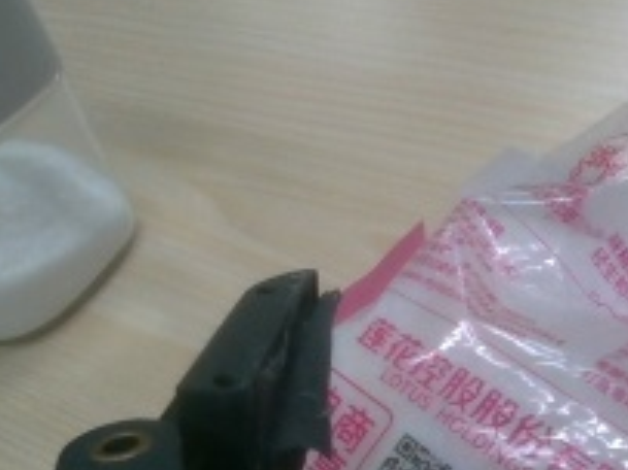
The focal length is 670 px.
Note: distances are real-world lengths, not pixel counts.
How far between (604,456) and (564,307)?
0.159ft

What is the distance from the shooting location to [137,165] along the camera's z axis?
11.73 inches

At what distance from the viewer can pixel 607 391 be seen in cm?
12.2

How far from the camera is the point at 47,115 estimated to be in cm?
21.3

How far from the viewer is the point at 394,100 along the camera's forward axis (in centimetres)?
30.2

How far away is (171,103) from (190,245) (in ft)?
0.335

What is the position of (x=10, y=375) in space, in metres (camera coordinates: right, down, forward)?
(-0.093, 0.044, 0.224)

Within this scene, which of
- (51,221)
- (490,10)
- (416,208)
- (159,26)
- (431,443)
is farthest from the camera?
(159,26)

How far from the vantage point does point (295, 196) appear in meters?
0.265

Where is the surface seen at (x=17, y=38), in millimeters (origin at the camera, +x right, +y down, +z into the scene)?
(-78, -53, 199)

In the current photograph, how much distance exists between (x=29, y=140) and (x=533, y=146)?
177mm

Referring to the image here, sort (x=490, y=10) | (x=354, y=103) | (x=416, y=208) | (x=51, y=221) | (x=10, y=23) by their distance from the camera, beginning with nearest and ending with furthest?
(x=10, y=23)
(x=51, y=221)
(x=416, y=208)
(x=354, y=103)
(x=490, y=10)

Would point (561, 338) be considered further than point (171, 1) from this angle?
No

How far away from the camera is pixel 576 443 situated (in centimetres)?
11.6

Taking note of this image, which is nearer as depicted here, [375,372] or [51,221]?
[375,372]

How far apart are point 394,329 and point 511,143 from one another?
0.475 feet

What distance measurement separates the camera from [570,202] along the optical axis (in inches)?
6.62

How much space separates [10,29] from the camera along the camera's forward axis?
0.196 m

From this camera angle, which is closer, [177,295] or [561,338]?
[561,338]

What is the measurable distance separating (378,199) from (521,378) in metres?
0.134

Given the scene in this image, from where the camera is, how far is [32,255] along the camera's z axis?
223 millimetres

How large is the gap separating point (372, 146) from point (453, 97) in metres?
0.048

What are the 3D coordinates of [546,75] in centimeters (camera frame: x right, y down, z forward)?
(10.6, -7.3, 29.9)
